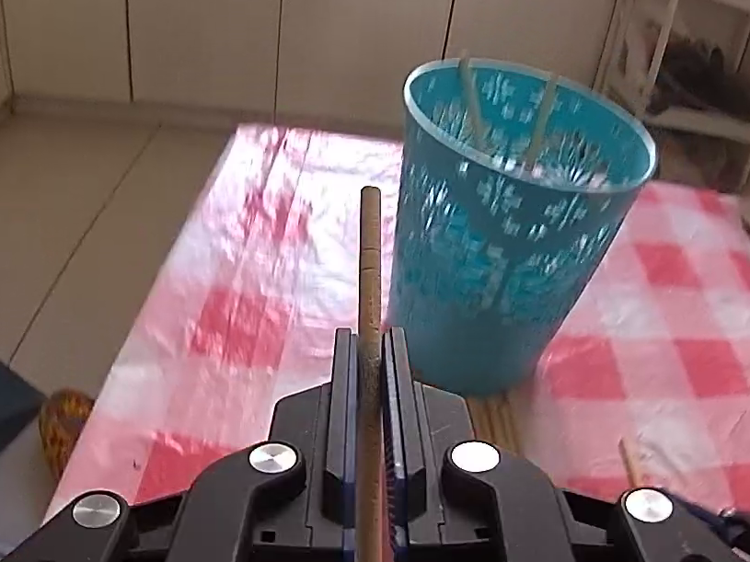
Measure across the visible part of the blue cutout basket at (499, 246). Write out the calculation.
Actual size: about 10.8 cm
Edges: (396, 221), (613, 237)
Apparent size = sqrt((613 - 396)^2 + (237 - 221)^2) = 218 px
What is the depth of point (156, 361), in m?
0.30
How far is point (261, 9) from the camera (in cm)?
120.2
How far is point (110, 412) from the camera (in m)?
0.27
